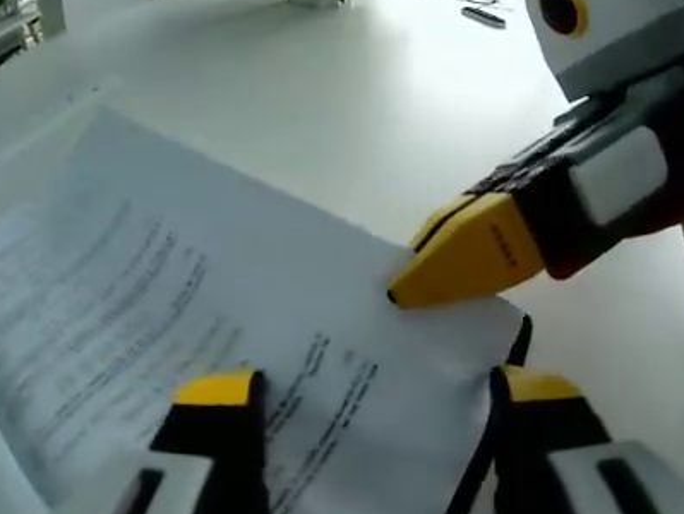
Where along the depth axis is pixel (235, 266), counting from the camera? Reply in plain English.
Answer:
The scene depth at pixel (235, 266) is 6.4 inches.
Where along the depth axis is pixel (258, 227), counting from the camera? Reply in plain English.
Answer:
The scene depth at pixel (258, 227) is 7.0 inches.
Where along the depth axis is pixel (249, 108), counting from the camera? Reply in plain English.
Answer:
The scene depth at pixel (249, 108) is 10.9 inches.
